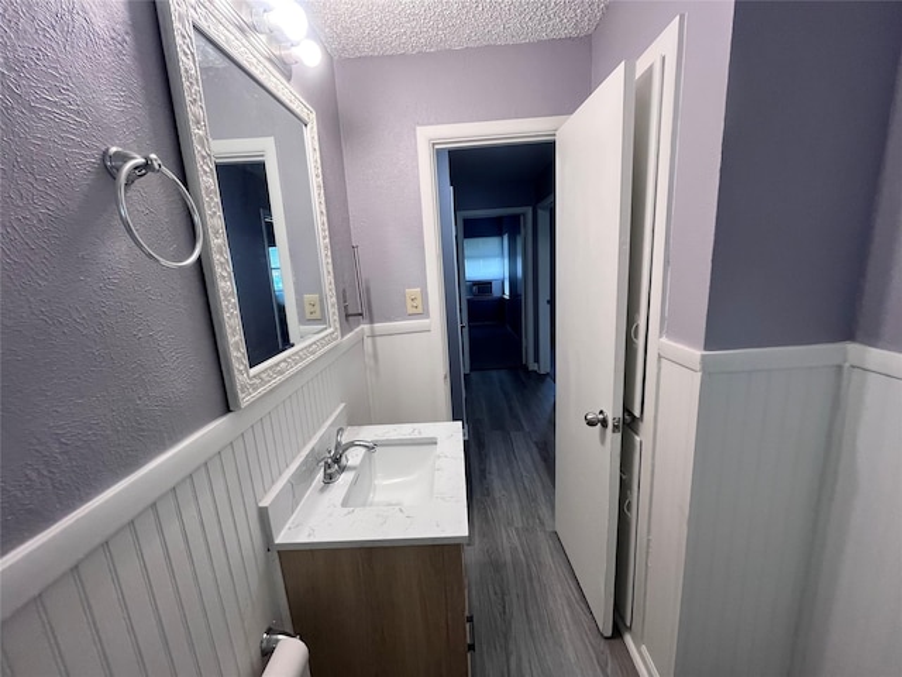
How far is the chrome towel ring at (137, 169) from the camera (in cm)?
51.7
